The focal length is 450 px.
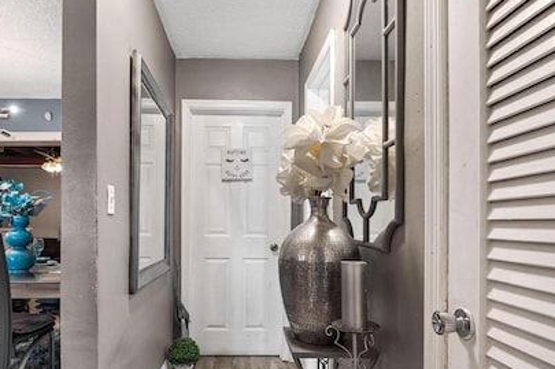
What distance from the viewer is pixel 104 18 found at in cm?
173

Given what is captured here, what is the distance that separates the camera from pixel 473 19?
964 mm

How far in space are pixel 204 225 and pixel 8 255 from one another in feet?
4.71

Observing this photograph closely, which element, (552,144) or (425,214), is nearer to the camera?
(552,144)

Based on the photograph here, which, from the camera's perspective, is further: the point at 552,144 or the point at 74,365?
the point at 74,365

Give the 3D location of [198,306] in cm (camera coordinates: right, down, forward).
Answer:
(-65, 99, 355)

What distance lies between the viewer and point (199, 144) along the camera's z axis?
11.9ft

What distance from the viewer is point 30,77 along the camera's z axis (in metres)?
4.32

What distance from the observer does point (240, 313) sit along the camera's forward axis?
11.9 feet

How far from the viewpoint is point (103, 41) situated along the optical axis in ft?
5.62

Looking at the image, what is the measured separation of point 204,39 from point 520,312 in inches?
115

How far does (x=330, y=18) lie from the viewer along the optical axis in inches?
97.2

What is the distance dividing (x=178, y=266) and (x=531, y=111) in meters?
3.07

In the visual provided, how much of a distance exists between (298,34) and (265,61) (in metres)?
0.52

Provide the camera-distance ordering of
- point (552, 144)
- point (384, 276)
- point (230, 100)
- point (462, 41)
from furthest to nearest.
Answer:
point (230, 100)
point (384, 276)
point (462, 41)
point (552, 144)

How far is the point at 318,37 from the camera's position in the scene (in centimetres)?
281

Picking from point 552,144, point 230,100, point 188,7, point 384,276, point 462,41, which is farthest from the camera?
point 230,100

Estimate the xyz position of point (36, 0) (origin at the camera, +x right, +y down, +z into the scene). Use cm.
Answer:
(-156, -118, 289)

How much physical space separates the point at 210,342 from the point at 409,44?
2.92 metres

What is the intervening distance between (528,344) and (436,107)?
0.56m

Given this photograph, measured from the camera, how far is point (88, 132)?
1.59 meters

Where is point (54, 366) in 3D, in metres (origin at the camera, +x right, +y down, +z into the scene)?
(-1.49, 1.22, 2.81)

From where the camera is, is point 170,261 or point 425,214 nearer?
point 425,214
